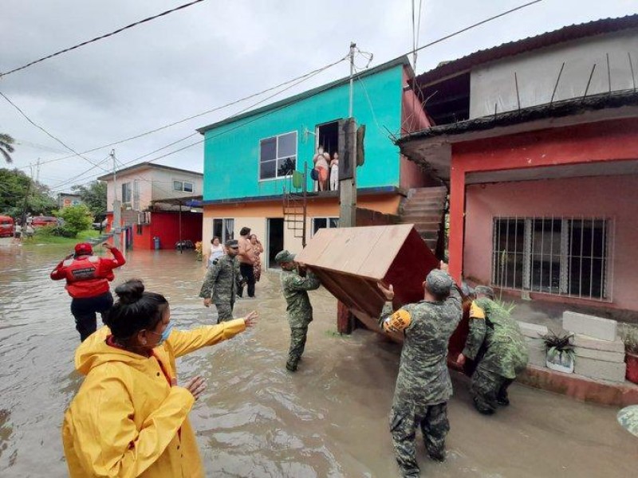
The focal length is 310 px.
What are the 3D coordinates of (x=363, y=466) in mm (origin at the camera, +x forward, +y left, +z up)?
(2562, -365, -1875)

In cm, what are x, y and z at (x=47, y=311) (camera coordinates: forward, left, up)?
(687, 600, -161)

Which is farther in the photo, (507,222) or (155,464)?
(507,222)

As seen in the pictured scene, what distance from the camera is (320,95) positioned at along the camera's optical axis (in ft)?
34.6

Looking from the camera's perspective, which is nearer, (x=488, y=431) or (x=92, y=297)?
(x=488, y=431)

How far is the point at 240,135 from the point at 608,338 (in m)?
12.9

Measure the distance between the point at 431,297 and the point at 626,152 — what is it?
341 cm

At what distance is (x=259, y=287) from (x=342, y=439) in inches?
268

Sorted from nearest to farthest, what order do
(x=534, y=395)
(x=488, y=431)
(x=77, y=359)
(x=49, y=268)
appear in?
(x=77, y=359)
(x=488, y=431)
(x=534, y=395)
(x=49, y=268)

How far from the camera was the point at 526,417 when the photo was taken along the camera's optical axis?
319cm

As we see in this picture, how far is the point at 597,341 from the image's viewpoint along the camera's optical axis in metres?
3.41

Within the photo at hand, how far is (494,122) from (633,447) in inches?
147

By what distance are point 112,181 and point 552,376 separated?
96.4 ft

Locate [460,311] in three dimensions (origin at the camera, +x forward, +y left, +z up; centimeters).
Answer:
(256, -117, -60)

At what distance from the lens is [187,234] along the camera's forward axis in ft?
75.8

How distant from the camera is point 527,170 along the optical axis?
541 centimetres

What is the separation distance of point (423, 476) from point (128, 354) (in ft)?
7.99

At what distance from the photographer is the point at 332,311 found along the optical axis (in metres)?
7.07

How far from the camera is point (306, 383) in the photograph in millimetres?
3869

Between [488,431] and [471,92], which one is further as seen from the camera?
[471,92]

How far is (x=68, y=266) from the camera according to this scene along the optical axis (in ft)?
12.6

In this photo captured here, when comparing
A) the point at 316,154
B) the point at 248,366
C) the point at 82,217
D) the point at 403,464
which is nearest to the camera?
the point at 403,464

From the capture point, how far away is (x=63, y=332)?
18.5 ft
